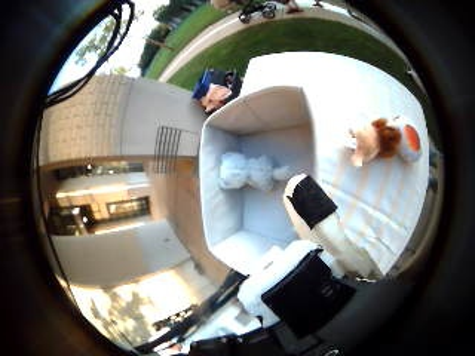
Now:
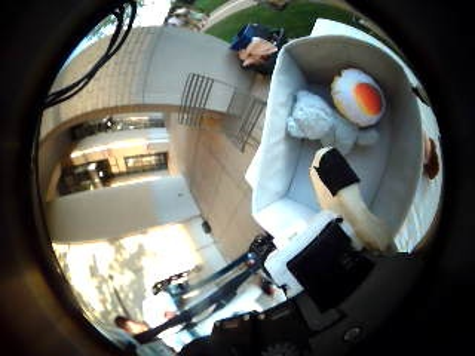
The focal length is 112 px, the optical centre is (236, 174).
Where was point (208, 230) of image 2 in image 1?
[202, 272]
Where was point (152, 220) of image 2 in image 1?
[142, 267]
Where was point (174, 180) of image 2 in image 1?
[158, 225]
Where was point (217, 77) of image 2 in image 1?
[184, 127]
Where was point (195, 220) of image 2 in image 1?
[186, 263]
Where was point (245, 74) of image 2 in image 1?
hidden
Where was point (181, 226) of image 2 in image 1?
[173, 271]
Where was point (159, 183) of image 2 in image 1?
[144, 229]
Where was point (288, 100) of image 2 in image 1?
[216, 163]
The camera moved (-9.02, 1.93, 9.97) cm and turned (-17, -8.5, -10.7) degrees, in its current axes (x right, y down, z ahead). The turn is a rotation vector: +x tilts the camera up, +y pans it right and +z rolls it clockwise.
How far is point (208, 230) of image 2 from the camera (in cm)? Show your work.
Same point in image 1: (202, 272)
Lens distortion: too large to triangulate
Estimated depth ≈ 277.6 cm
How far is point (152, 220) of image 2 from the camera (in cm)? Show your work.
Same point in image 1: (142, 267)
Lens distortion: too large to triangulate
Estimated depth ≈ 249.7 cm
